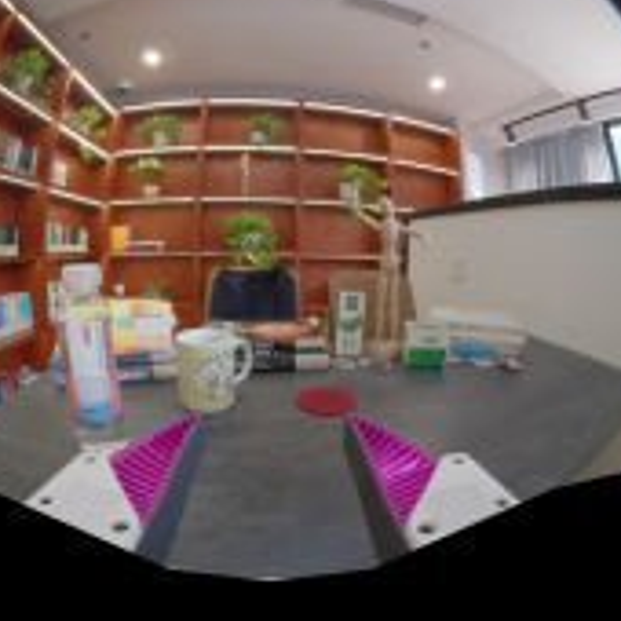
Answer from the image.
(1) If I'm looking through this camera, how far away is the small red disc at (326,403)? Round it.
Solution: About 17 inches from the camera.
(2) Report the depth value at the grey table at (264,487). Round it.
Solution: 10 inches from the camera.
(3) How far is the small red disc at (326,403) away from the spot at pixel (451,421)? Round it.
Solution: Estimated: 7 inches.
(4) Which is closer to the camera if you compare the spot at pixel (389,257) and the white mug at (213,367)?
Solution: Closer: the white mug at (213,367)
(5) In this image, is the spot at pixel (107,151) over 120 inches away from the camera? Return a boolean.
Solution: False
